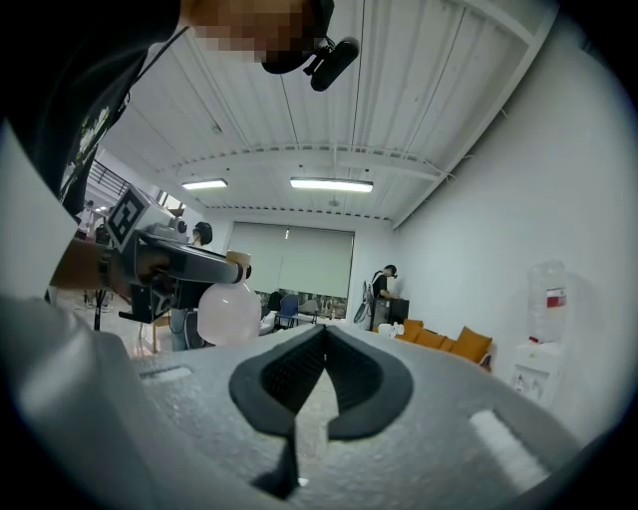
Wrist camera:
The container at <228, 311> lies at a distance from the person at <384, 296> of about 297 centimeters.
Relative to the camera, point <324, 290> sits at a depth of 380 centimeters.
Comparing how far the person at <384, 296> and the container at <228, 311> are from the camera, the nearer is the container.
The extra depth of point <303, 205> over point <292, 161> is 172 centimeters.
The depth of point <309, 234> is 414 centimeters.
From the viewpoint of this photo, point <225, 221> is 428 centimeters away.
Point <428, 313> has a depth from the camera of 201 centimeters.
